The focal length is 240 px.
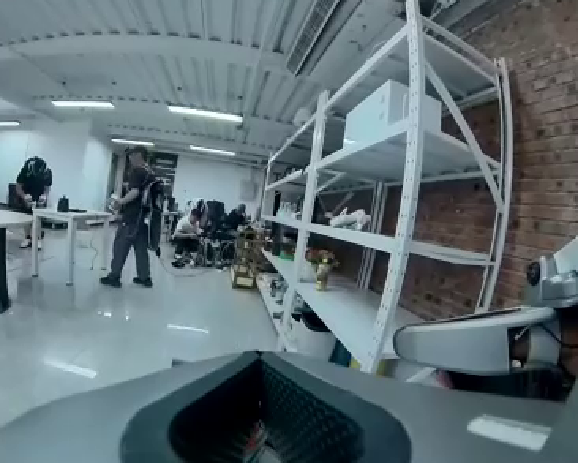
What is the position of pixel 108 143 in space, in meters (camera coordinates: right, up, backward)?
(-3.891, 1.989, -4.190)

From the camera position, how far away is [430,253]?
2.498 feet

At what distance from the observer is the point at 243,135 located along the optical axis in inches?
195.40

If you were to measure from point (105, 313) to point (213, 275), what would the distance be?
1858 mm

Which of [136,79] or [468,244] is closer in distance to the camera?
[468,244]

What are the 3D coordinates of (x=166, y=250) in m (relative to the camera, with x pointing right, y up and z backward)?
(-2.405, -0.371, -4.322)

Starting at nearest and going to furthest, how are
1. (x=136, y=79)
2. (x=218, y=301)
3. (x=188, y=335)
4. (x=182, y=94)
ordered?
(x=188, y=335) < (x=218, y=301) < (x=136, y=79) < (x=182, y=94)

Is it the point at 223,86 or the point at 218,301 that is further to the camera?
the point at 223,86

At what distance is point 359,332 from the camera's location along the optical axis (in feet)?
3.272

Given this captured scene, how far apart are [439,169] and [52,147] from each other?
6.306 m

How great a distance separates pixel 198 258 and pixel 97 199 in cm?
276.4

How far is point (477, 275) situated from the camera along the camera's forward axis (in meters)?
1.053

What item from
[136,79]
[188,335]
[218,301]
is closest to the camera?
[188,335]

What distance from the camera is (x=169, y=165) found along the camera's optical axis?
188.28 inches

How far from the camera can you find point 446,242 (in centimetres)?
128.0

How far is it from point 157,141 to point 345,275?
4.749 meters

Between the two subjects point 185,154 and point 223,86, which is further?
point 185,154

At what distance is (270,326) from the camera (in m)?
2.173

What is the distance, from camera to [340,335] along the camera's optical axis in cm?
97.6

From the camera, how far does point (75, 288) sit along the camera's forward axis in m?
1.826

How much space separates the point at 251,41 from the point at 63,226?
214.75 inches

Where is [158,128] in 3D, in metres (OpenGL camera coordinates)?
(-2.772, 2.268, -4.498)

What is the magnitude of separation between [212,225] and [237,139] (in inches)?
78.40
